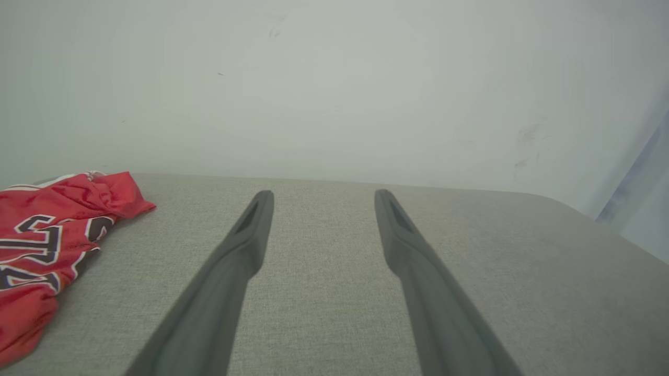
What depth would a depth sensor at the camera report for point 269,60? 21.1 inches
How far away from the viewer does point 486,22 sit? 22.9 inches
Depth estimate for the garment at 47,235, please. 8.8 inches
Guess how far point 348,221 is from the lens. 14.6 inches
